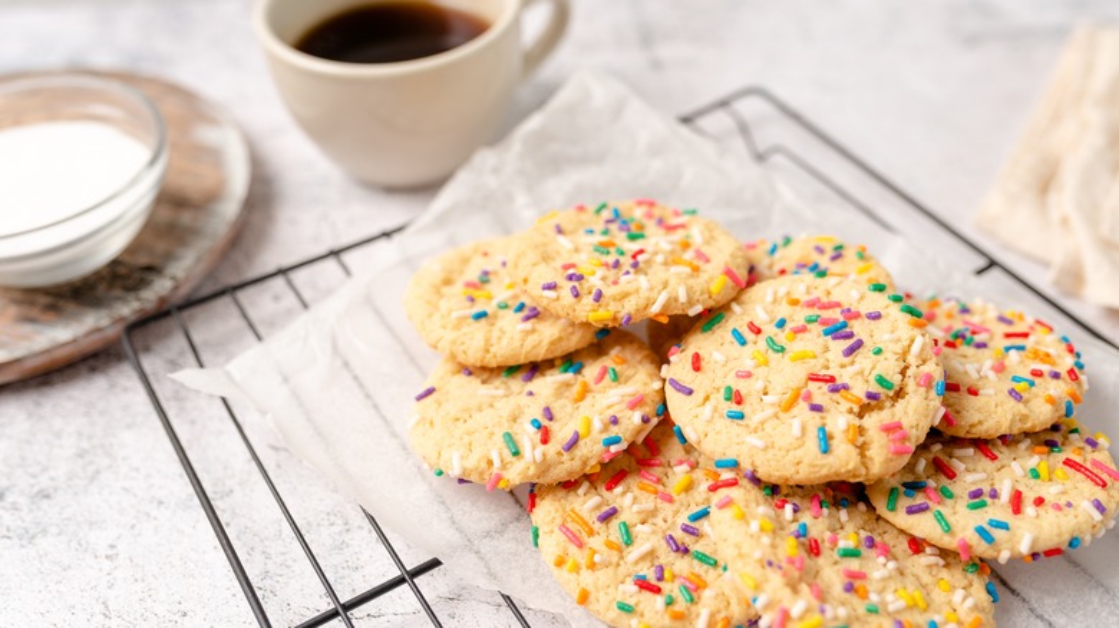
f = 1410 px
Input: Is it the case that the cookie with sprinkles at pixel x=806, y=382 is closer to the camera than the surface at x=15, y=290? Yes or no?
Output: Yes.
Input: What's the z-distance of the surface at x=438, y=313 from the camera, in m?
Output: 0.432
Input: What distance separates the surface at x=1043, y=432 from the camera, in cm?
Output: 40.3
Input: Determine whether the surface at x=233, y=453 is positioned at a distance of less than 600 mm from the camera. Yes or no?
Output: Yes.
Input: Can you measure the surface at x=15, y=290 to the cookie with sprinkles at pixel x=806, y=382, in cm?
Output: 27.8
